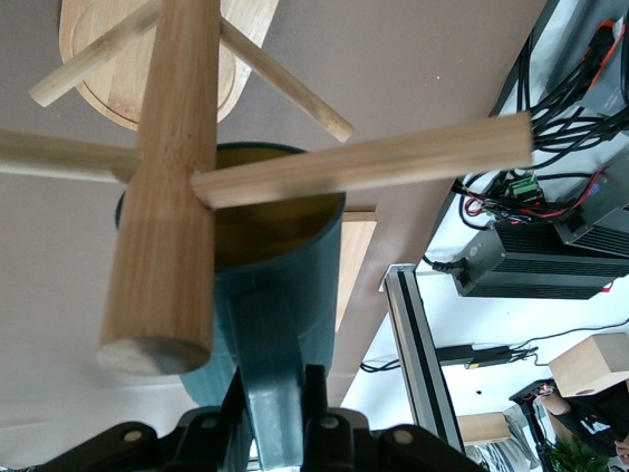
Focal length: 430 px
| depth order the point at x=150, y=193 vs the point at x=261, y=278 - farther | The point at x=261, y=278 |
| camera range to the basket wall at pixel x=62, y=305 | No basket wall in view |
